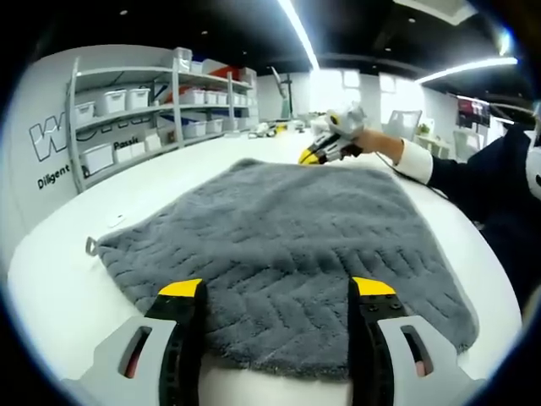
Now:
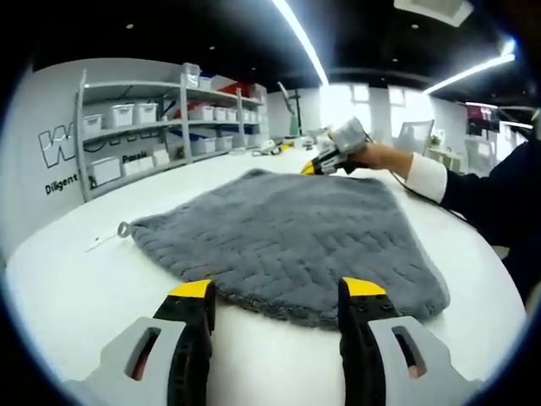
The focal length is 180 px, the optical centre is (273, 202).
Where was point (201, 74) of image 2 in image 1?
[193, 59]
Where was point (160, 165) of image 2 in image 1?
[152, 150]
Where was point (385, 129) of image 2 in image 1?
[374, 116]
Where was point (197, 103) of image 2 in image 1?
[187, 87]
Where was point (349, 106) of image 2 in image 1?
[339, 91]
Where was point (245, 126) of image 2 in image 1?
[235, 109]
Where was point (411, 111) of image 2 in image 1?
[401, 99]
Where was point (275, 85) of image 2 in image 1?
[265, 69]
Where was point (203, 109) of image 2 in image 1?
[194, 93]
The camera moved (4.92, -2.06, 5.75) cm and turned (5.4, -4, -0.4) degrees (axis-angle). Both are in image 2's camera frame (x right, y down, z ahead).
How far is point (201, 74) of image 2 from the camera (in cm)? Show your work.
Same point in image 1: (193, 59)
Lens distortion: too large to triangulate
Estimated depth: about 285.3 cm
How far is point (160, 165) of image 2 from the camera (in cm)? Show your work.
Same point in image 1: (152, 150)
Lens distortion: too large to triangulate
Estimated depth: about 205.5 cm
